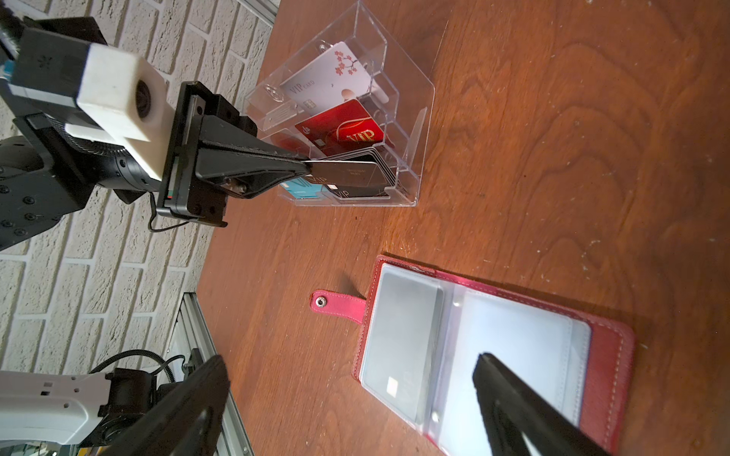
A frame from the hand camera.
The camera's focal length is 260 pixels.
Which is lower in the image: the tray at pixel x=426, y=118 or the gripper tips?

the gripper tips

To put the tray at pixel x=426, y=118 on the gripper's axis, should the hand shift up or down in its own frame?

up

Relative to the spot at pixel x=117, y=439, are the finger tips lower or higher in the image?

higher

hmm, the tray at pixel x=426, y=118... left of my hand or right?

right

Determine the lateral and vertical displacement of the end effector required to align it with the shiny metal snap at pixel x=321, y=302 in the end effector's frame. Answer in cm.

left 2.5; down 8.6

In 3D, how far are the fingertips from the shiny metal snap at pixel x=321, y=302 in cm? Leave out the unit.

15.4

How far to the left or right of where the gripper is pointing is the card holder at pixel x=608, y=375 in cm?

right 12.0

